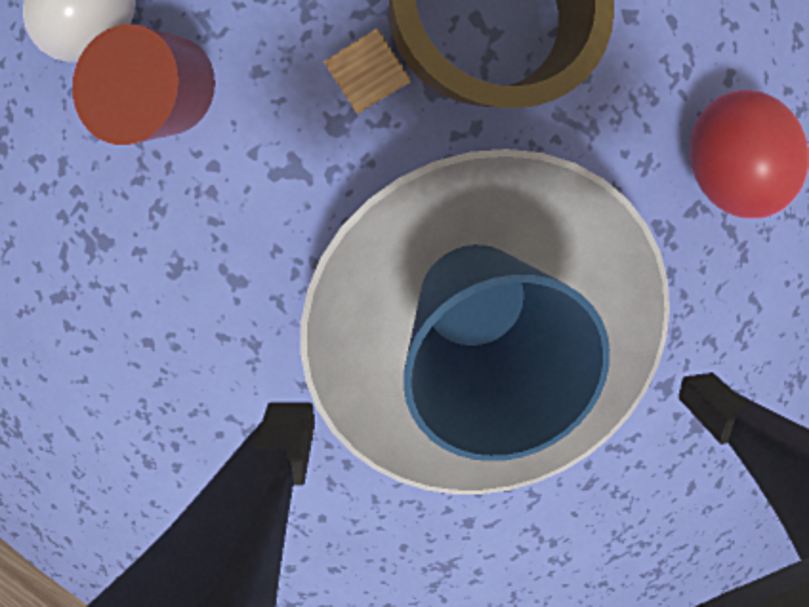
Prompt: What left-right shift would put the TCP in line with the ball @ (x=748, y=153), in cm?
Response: Right: 13.8 cm.

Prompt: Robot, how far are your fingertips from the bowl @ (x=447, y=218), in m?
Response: 0.149 m.

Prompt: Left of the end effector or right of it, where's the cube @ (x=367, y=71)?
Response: Left.

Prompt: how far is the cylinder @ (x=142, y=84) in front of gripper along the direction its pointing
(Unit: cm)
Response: 10.5 cm.

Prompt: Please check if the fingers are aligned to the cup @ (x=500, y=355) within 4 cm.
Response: No.

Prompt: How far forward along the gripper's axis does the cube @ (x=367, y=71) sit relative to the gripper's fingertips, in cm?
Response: 12.9 cm.

